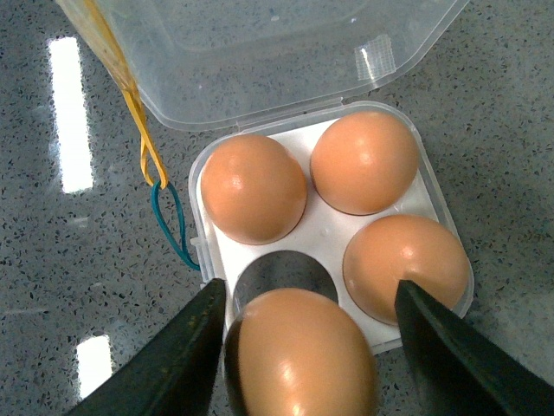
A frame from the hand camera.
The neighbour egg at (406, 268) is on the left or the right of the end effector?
right
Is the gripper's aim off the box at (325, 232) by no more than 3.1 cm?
yes
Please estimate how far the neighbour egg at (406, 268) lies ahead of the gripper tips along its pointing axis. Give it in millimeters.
13 mm
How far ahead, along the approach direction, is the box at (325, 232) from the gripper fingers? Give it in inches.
1.7 in
